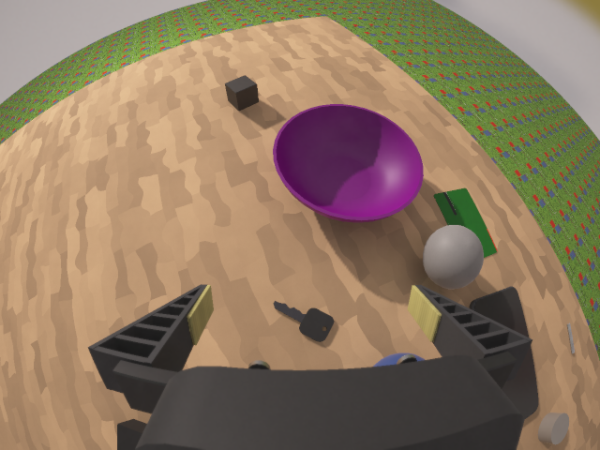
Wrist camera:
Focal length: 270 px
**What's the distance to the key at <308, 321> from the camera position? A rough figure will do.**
Its depth is about 21 cm.

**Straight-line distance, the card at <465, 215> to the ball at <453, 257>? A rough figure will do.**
Roughly 11 cm in a straight line.

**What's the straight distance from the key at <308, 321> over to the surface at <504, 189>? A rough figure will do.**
Looks like 30 cm.

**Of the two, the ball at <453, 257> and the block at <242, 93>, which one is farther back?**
Looks like the block.

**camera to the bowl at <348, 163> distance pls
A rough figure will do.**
28 cm or so.

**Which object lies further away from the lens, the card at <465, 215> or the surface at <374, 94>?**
The farther one is the surface at <374, 94>.

